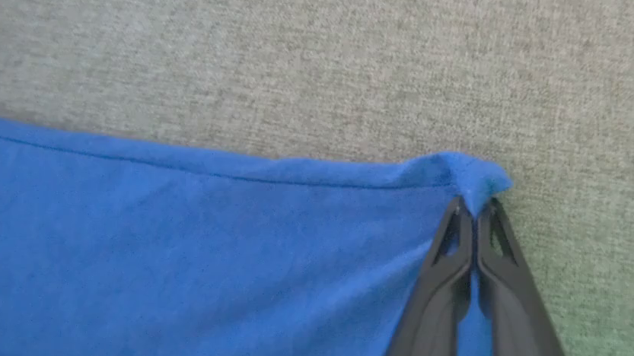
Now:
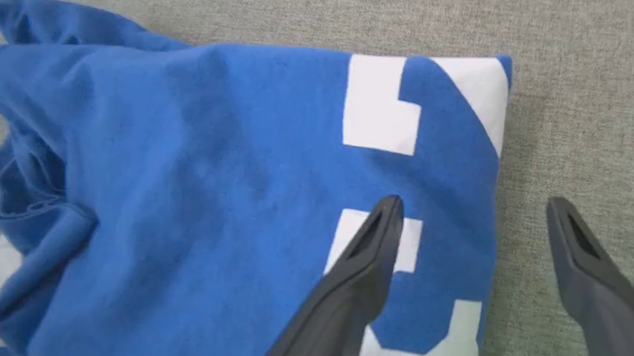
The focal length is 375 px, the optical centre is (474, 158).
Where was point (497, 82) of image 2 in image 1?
moved
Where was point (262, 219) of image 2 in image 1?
out of view
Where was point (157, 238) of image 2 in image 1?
out of view
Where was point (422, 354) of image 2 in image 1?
out of view
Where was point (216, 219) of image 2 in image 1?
out of view
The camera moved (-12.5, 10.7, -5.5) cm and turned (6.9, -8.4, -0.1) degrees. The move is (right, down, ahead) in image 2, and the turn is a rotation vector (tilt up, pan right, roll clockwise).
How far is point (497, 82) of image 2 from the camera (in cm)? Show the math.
In image 1: it moved, so can't triangulate
Estimated depth ≈ 12.2 cm
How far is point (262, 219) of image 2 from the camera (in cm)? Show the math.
In image 1: out of view, so can't triangulate
Estimated depth ≈ 12.6 cm
